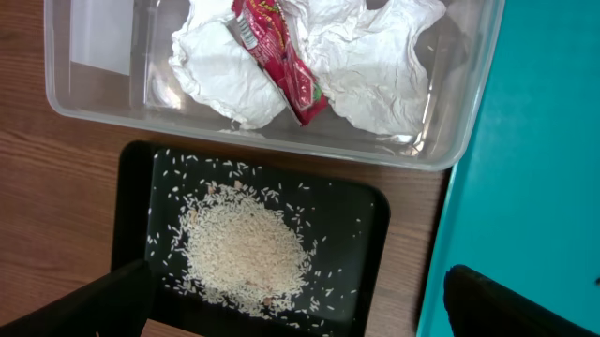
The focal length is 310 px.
[request] is it lined up with the red wrapper near <261, 21> within 4cm or not
Answer yes or no.
[reply] No
[request] What's the approach distance from the fingertips to the black tray near <344, 201>, in centimetres?
[reply] 18.7
[request] Question for the scene: gripper goes 37cm ahead in its facing direction — is the red wrapper near <261, 21> still beyond it? Answer yes or no.
[reply] No
[request] Sideways move to line up with the black tray near <344, 201>, please. (in centimetres) Count right as positive.
[reply] 4.3
